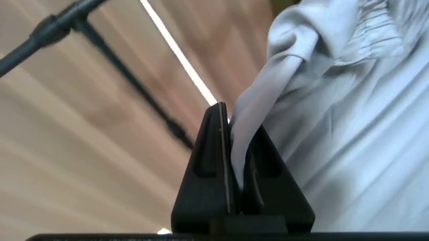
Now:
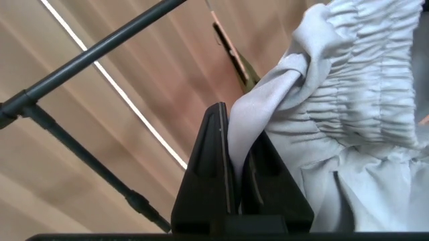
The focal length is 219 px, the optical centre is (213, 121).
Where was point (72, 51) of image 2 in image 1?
out of view
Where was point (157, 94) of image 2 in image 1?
[195, 27]
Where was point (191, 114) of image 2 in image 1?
[227, 52]
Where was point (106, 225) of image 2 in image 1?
[142, 152]
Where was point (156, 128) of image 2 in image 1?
[192, 65]
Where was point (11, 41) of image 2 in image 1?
out of view
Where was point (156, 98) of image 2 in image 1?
[194, 31]
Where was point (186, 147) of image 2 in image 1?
[219, 87]
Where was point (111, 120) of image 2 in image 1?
[149, 52]
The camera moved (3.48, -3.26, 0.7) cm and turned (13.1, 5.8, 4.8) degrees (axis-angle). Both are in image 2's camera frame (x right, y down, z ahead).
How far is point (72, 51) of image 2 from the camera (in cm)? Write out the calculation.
Same point in image 1: out of view, so can't triangulate
Estimated depth: about 52.2 cm
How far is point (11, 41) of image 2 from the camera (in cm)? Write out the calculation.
Same point in image 1: out of view, so can't triangulate
Estimated depth: about 47.6 cm
